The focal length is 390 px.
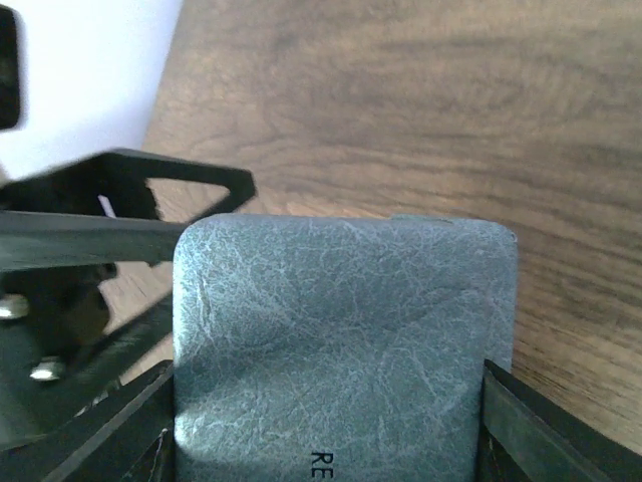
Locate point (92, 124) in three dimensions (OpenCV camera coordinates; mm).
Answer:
(-357, -184, 612)

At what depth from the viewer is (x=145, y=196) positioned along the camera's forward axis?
0.207 meters

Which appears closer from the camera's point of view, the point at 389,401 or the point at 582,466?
the point at 582,466

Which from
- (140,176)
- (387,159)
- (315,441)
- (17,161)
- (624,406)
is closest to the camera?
(315,441)

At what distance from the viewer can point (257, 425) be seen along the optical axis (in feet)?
0.265

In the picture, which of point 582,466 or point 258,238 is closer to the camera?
point 582,466

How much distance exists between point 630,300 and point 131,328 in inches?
6.56

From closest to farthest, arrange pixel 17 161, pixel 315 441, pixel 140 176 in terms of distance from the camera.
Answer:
1. pixel 315 441
2. pixel 140 176
3. pixel 17 161

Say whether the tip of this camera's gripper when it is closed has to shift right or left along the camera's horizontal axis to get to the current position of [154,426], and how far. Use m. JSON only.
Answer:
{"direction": "left", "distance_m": 0.035}

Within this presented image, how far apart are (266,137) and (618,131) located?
253 mm

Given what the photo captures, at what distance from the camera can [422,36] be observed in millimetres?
227

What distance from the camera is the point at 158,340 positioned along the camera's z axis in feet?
0.399

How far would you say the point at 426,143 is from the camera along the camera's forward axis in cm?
21.2

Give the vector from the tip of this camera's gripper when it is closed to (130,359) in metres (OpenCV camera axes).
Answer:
(-0.059, 0.002, 0.024)

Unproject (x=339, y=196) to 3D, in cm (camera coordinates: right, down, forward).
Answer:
(1.3, -2.9, 25.6)

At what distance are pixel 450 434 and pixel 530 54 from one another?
172mm

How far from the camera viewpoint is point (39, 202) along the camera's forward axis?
0.152 metres

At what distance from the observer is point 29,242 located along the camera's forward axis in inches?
3.94

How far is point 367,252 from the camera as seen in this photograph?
0.082 metres

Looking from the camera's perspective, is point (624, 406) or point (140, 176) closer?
point (624, 406)

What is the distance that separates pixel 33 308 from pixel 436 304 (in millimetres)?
110

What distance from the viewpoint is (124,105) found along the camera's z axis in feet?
2.076

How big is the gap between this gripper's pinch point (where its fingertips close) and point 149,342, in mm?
60

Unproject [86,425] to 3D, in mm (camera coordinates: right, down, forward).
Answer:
(-38, 30, 63)

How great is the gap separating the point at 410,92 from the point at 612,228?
0.128 m

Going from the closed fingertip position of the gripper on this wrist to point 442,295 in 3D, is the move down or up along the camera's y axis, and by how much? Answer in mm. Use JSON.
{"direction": "up", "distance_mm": 23}

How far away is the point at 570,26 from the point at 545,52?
12 millimetres
